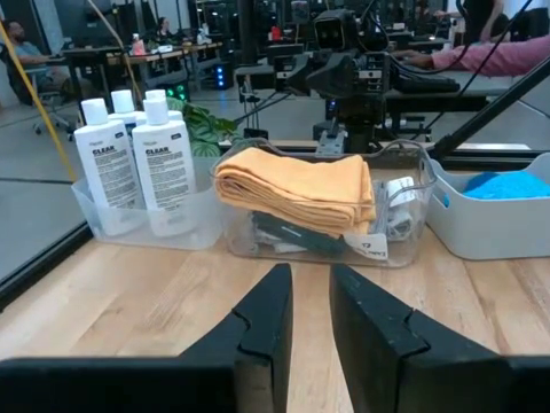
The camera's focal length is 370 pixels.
I'd like the distance from the camera to the tray at (511, 224). Give it in mm. About 405 mm.
I'd like the distance from the camera to the blue sponges at (511, 185). Give it in mm. About 444 mm.
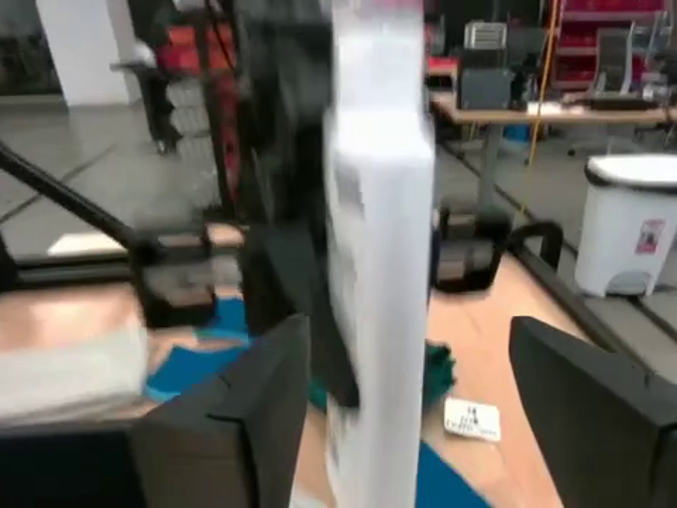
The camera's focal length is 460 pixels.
I'd like the distance from the camera to the bottle at (380, 242). Give it in mm. About 125 mm.
I'd like the distance from the camera to the spot at (590, 83). Give it in mm. About 3925 mm.
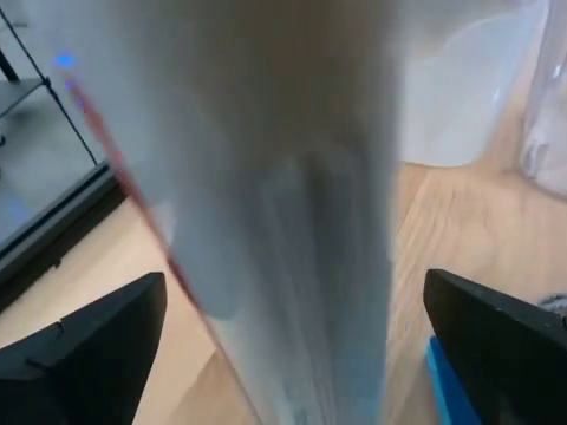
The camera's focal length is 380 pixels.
I'd like the distance from the camera to the spot at (7, 278). Give it in mm. About 182 mm.
I'd like the distance from the camera to the spot at (76, 204). Give it in mm. About 208 mm.
